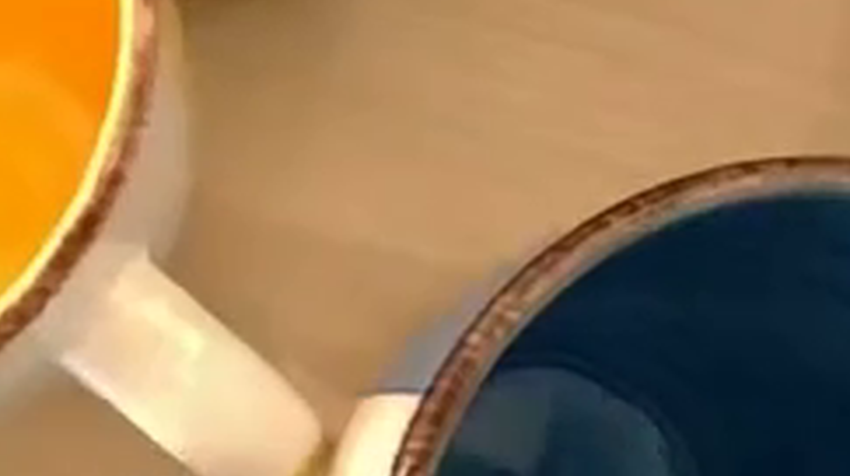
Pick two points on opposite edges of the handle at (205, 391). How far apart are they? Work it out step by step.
Real span ~ 1.5 cm
Endpoints: (159, 447), (244, 345)
Span in pixels = sqrt((244 - 159)**2 + (447 - 345)**2) = 133 px
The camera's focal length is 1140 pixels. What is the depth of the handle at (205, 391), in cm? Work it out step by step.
Depth = focal length * real span / span in pixels = 1140 * 1.5 / 133 = 12.9 cm
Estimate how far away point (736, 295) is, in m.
0.129
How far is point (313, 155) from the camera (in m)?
0.213
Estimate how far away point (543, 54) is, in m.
0.213
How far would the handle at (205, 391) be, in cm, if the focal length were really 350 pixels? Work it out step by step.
Depth = focal length * real span / span in pixels = 350 * 1.5 / 133 = 3.9 cm
